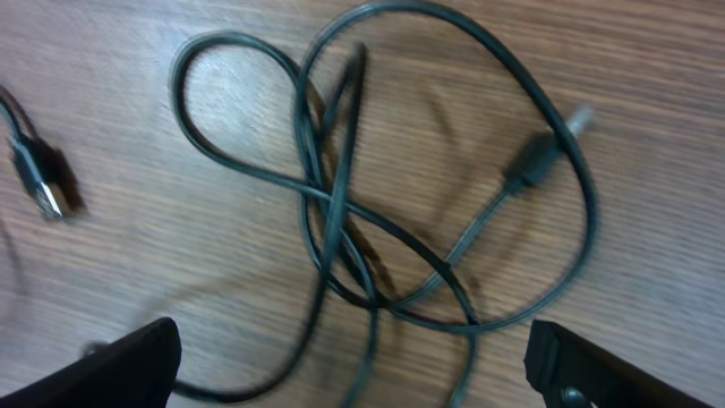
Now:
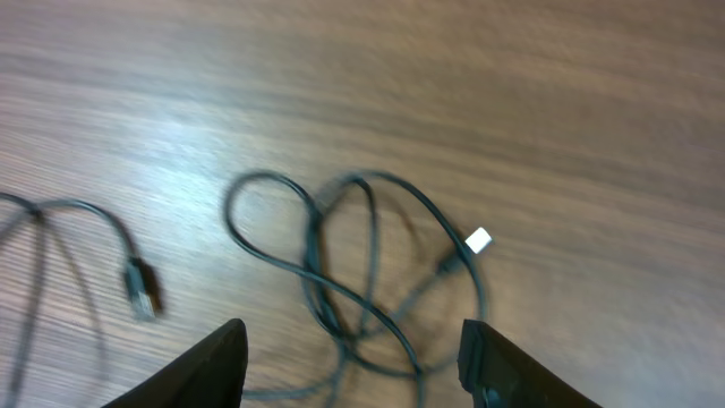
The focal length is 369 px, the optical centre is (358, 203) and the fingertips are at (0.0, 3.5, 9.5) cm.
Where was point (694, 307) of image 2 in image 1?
out of view
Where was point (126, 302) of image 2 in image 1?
[29, 198]
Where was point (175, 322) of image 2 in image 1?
[95, 224]
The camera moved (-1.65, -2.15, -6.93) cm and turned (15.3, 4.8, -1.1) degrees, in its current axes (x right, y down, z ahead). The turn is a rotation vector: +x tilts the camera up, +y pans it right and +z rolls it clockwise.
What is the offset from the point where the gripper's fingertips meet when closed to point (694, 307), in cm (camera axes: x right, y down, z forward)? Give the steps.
Match in image 1: out of view, so can't triangulate
Estimated depth ≈ 18.6 cm
Right of the camera ≈ 17.2 cm
Down from the camera ≈ 5.3 cm
From the fingertips = (right, down, depth) − fingertips = (17.2, 5.3, 18.6) − (0.0, 3.5, 9.5) = (17.2, 1.8, 9.1) cm
Between the fingers? no
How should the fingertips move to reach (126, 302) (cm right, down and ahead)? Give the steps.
Match in image 1: (29, 198)
Lens distortion: small
Without the rotation = (29, 198) rotated by (-15.3, -4.8, 1.1) degrees = (-44, 295)
Parallax in x = -44 − 126 = -170 px
Pixels from centre = -44 − 358 = -402 px
Depth = (focal length × move right − pixels from centre × move ahead) ÷ parallax = (369 × (-1.65) − (-402) × (-6.93)) ÷ (-170) = (-608.85 − 2785.86) ÷ (-170) = -3394.71 ÷ (-170) = 20.0 cm
Right of the camera ≈ -12.8 cm
Down from the camera ≈ 5.4 cm
From the fingertips = (right, down, depth) − fingertips = (-12.8, 5.4, 20.0) − (0.0, 3.5, 9.5) = (-12.8, 1.9, 10.5) cm
Between the fingers? no
